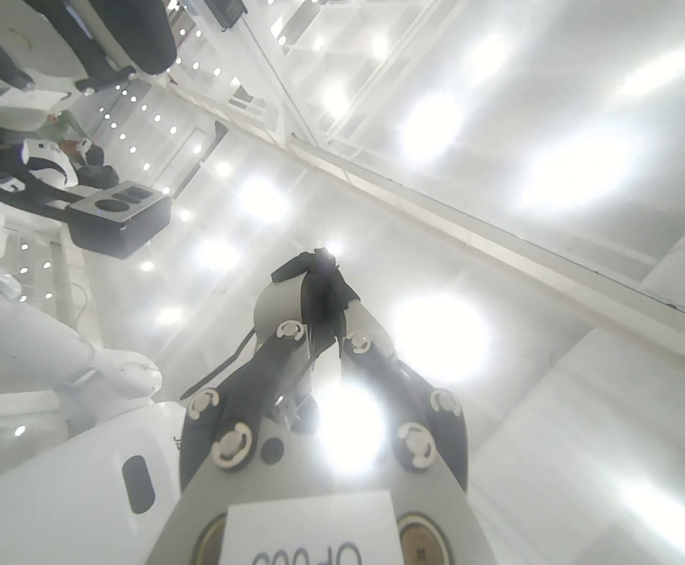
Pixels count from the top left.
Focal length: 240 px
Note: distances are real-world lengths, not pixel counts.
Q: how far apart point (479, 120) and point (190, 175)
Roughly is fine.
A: roughly 20 feet
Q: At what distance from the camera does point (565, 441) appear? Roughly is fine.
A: roughly 12 feet
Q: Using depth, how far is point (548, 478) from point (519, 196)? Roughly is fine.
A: roughly 14 feet
